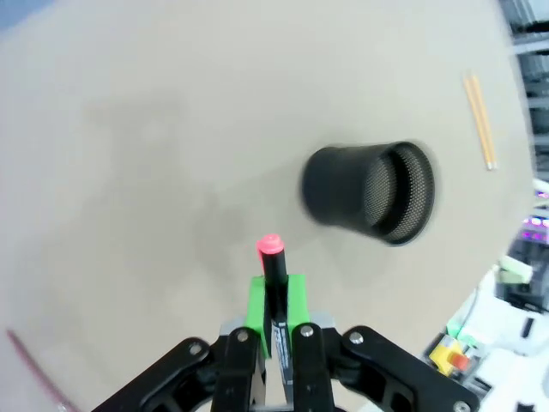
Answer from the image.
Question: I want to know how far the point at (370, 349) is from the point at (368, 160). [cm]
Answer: Approx. 15.6 cm

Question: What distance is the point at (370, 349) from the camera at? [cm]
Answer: Approx. 9.4 cm

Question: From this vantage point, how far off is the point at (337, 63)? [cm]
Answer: Approx. 30.2 cm

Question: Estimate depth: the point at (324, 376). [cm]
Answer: Approx. 8.4 cm

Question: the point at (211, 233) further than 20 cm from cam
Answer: Yes

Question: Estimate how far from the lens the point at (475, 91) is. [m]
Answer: Approx. 0.417 m

